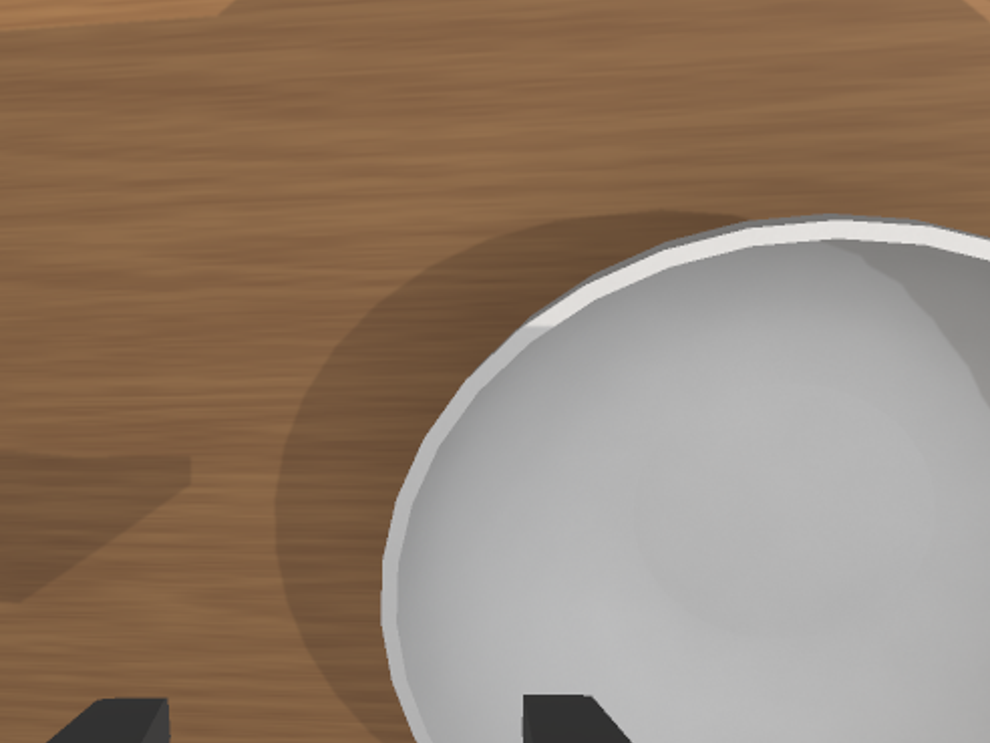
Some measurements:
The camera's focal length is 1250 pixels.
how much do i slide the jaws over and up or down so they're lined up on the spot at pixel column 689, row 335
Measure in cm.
6.1 cm right, then 1.9 cm up.
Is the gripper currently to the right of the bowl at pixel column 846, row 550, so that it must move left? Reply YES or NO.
NO.
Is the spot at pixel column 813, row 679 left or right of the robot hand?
Right.
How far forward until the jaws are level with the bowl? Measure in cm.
12.2 cm.
